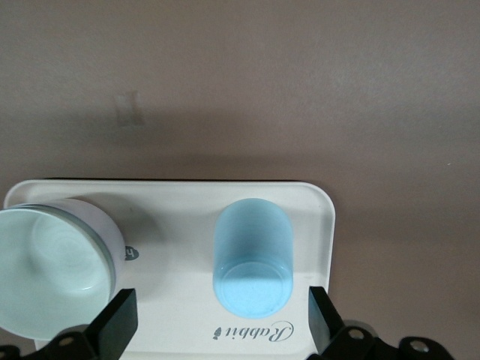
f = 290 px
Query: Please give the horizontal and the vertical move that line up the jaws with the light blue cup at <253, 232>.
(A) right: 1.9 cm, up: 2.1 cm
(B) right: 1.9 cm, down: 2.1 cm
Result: (A) right: 1.9 cm, up: 2.1 cm
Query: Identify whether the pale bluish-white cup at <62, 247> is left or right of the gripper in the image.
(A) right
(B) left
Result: (B) left
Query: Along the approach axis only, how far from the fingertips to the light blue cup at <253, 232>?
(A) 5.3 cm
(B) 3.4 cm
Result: (A) 5.3 cm
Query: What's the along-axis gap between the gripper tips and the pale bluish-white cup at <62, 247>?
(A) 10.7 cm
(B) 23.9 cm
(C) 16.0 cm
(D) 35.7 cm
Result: (A) 10.7 cm
